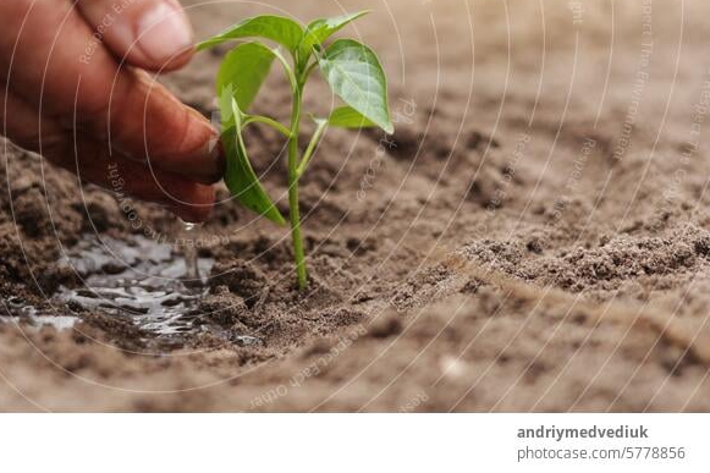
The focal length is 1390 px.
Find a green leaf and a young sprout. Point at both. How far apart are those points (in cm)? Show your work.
Green leaf: pixel (245, 171), depth ≈ 38.7 cm
Young sprout: pixel (297, 67), depth ≈ 38.4 cm
Offset across the image ≈ 3.2 cm
Depth offset = 38.7 - 38.4 = 0.3 cm
Total distance = sqrt(offset across the image^2 + depth offset^2) = sqrt(3.2^2 + 0.3^2) = 3.2 cm
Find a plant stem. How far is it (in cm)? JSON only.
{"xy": [296, 188], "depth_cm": 40.1}
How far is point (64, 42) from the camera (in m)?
0.38
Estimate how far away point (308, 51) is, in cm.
38.1
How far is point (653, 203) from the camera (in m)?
0.43
